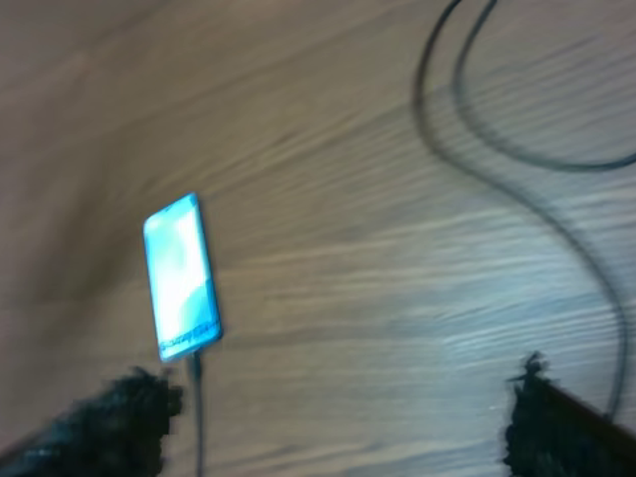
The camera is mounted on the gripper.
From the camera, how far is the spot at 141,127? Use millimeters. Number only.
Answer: 548
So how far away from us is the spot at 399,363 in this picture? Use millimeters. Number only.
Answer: 330
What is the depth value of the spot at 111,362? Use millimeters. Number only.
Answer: 479
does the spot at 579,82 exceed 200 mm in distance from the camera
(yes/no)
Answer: Yes
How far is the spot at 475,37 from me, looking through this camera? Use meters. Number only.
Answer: 0.362
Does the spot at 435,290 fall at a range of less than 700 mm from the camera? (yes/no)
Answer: Yes
